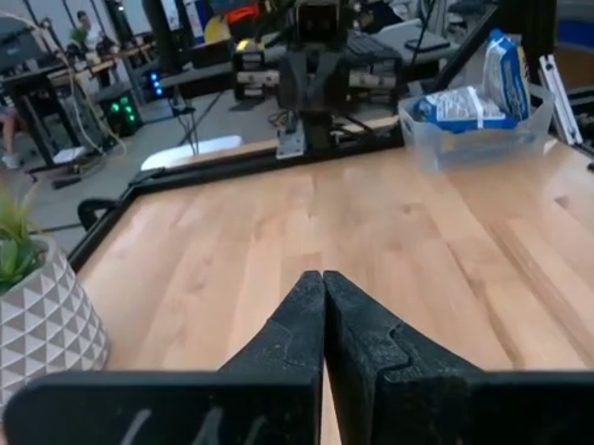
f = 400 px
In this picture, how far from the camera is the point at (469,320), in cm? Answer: 34.9 cm
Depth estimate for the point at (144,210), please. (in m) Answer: 0.698 m
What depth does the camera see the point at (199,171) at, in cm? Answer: 77.5 cm
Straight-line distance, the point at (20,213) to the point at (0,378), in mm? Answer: 139 mm
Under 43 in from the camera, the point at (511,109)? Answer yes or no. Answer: yes
